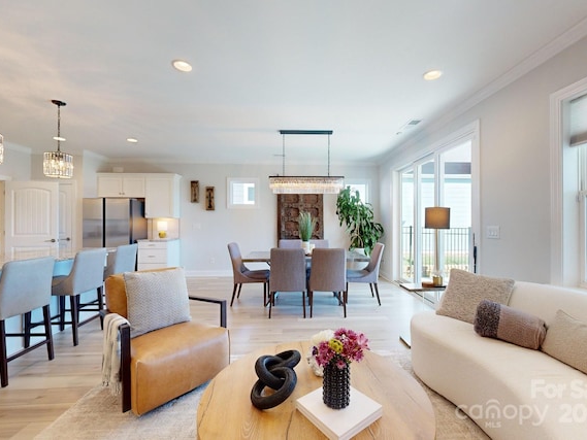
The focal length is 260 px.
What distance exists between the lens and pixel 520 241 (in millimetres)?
2253

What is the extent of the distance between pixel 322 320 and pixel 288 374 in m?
2.14

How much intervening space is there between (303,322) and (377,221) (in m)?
3.49

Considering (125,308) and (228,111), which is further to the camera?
(228,111)

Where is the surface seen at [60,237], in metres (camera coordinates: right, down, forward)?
(-4.40, 0.33, 5.27)

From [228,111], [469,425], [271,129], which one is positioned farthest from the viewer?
[271,129]

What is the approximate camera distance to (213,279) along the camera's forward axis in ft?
18.5

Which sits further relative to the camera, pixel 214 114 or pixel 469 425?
pixel 214 114

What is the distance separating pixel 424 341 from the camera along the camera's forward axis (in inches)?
76.7

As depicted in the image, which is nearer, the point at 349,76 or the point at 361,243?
the point at 349,76

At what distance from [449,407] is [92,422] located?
7.55 feet

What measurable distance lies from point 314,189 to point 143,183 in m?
3.66

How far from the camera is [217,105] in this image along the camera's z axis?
316cm

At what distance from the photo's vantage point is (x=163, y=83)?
268cm

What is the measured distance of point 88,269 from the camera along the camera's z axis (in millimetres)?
2961

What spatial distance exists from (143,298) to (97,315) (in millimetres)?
1797

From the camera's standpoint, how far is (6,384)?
2.14 meters

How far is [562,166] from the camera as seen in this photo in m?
1.90

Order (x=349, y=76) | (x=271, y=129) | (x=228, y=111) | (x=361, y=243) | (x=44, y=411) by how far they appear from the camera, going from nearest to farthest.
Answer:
(x=44, y=411) → (x=349, y=76) → (x=228, y=111) → (x=271, y=129) → (x=361, y=243)

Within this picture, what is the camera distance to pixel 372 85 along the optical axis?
2.59 m

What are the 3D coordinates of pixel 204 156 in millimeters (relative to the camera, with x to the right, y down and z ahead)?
(-1829, -1333, 5619)

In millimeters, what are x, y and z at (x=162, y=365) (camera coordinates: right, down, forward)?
(-829, 927, 1733)

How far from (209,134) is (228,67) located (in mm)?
1990
